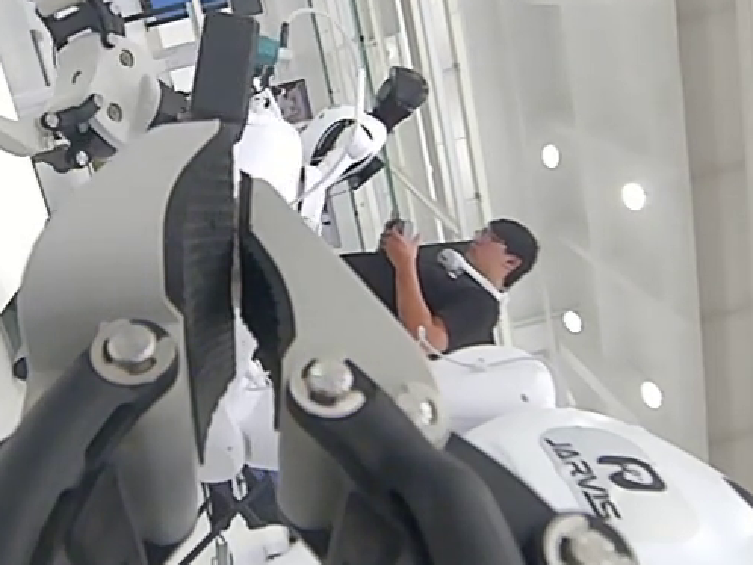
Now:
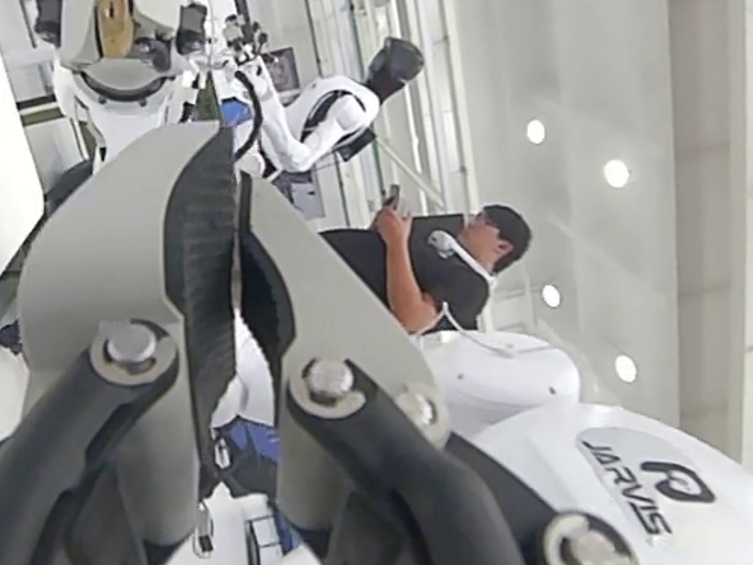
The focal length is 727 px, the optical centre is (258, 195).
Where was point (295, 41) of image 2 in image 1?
[307, 73]
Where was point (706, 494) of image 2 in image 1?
[657, 484]
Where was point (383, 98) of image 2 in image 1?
[391, 126]
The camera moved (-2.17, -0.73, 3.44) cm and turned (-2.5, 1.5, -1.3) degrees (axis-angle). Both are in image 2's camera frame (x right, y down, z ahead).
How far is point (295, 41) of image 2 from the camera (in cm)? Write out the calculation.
Match in image 1: (307, 73)
Lens distortion: small
Corrected for the turn = (307, 73) rotated by (2.5, -1.5, 1.3) degrees = (291, 41)
Shift in x = 291 - 295 = -4 px, too small to triangulate
Depth: about 609.8 cm
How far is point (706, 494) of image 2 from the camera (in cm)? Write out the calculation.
Match in image 1: (657, 484)
Lens distortion: too large to triangulate
Depth: about 35.1 cm
